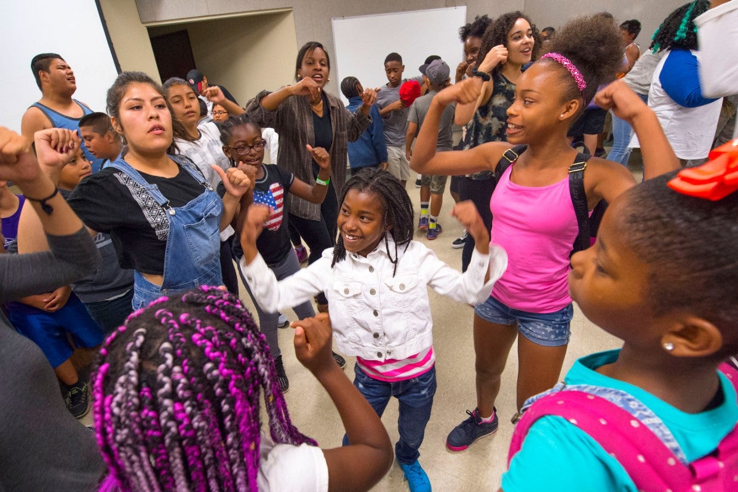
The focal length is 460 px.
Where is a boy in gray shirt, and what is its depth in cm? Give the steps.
Position in the image: (443, 144)
Opposite edges: (430, 240), (435, 59)
Size in pixels = sqrt((435 - 430)^2 + (240 - 59)^2) = 181 px
Physical size: about 141.4 cm
Distance from the camera = focal length * physical size / size in pixels = 460 * 141.4 / 181 = 359.4 cm
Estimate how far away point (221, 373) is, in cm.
86.6
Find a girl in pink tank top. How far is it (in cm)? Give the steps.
Position in the image: (541, 203)
Opposite edges: (488, 433), (579, 18)
Size in pixels = sqrt((579 - 488)^2 + (433 - 18)^2) = 425 px
Physical size: about 139.6 cm
Distance from the camera = focal length * physical size / size in pixels = 460 * 139.6 / 425 = 151.1 cm
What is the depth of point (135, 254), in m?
1.54
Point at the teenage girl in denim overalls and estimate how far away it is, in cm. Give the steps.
Position in the image: (155, 207)
Opposite edges: (120, 74), (184, 289)
Size in pixels = sqrt((184 - 120)^2 + (289 - 74)^2) = 224 px
Physical size: about 76.0 cm
Distance from the camera = focal length * physical size / size in pixels = 460 * 76.0 / 224 = 156.1 cm
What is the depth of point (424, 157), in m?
1.71
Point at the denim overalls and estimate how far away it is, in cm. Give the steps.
Position in the image: (182, 238)
Opposite edges: (179, 291), (185, 158)
Size in pixels = sqrt((185 - 179)^2 + (291 - 158)^2) = 133 px
Physical size: about 45.8 cm
Distance from the camera = focal length * physical size / size in pixels = 460 * 45.8 / 133 = 158.4 cm
